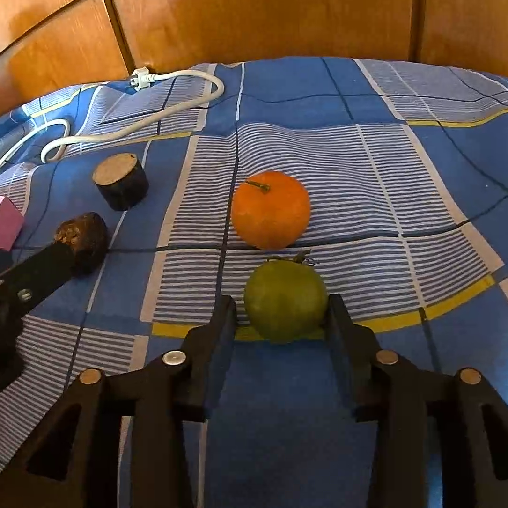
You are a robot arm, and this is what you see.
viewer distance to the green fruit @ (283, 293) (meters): 0.10
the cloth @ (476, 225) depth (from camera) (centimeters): 14
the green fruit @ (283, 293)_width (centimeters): 3
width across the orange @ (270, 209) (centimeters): 4
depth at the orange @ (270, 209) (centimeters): 13
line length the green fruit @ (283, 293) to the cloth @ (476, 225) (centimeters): 12
